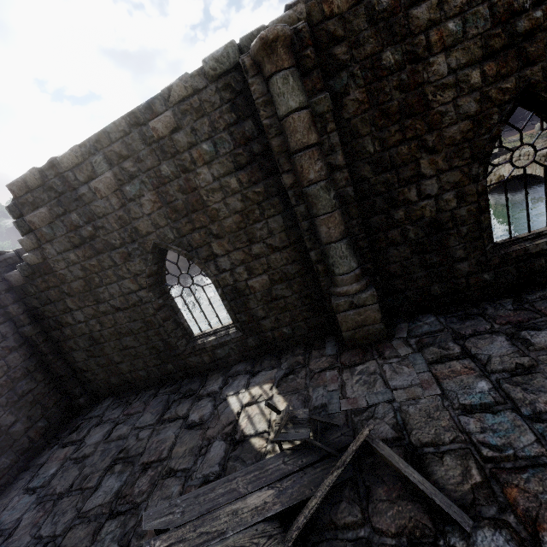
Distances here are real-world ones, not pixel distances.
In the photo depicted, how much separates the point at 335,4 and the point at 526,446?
7.47m

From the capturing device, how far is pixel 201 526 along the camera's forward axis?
3.76 m

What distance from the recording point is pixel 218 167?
6121mm

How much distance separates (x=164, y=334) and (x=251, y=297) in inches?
118

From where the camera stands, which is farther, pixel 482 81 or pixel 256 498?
pixel 482 81

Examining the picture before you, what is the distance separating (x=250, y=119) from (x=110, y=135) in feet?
10.4

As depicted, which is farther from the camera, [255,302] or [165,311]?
[165,311]

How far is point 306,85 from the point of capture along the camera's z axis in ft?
16.5

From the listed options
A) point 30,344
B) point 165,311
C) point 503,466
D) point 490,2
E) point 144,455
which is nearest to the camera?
point 503,466

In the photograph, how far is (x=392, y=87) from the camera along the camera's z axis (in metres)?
5.23

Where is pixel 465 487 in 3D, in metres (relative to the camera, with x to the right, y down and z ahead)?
(2.48, 2.77, 3.54)

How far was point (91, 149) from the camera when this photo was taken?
245 inches

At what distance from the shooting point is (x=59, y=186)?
669 cm

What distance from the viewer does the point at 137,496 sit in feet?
18.0

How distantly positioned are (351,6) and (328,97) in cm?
147

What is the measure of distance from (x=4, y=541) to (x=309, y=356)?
295 inches

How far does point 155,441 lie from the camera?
6.67 m

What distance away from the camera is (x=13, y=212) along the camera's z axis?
709 centimetres

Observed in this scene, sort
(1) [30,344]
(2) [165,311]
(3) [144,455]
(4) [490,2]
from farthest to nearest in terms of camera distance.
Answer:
1. (1) [30,344]
2. (2) [165,311]
3. (3) [144,455]
4. (4) [490,2]

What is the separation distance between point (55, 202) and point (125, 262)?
2.17 meters

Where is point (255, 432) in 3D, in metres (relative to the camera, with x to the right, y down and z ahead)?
(-0.38, 3.31, 5.68)

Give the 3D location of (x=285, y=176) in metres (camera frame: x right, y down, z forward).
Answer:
(0.26, -2.03, 5.73)

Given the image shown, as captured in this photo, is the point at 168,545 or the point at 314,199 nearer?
the point at 168,545
